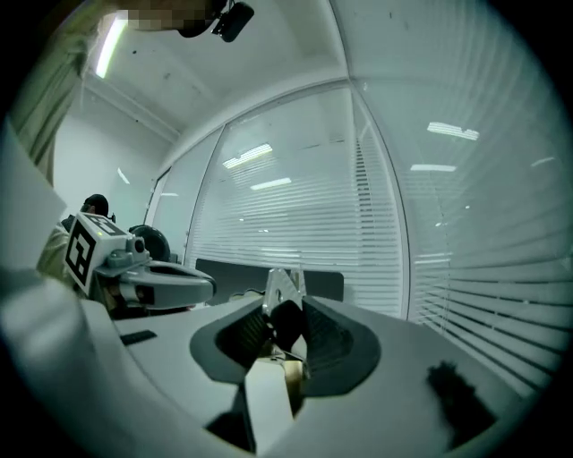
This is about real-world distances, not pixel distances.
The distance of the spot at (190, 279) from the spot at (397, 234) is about five hundred eighty-seven millimetres.
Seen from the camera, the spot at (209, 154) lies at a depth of one thousand fifty-three millimetres.
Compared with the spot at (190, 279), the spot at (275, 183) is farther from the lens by five hundred thirty-seven millimetres.
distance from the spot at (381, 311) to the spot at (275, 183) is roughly seven hundred fifteen millimetres
